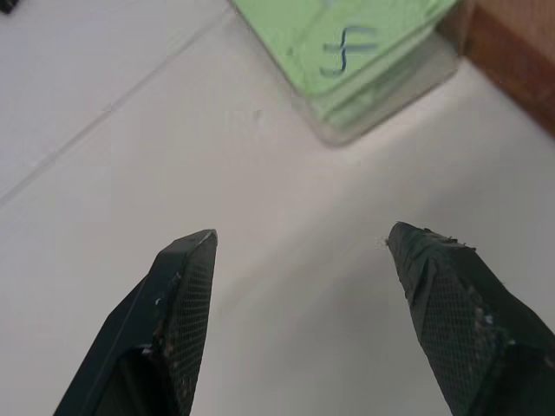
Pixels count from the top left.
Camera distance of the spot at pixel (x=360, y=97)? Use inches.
7.7 inches
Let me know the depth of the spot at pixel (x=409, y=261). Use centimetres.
9.0 centimetres
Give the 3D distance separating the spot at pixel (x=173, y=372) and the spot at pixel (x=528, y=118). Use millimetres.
213 millimetres
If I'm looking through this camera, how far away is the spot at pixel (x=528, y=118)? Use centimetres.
18.2 centimetres
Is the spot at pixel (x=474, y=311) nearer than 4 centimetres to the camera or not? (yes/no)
no
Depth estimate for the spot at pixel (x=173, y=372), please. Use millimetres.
63 millimetres
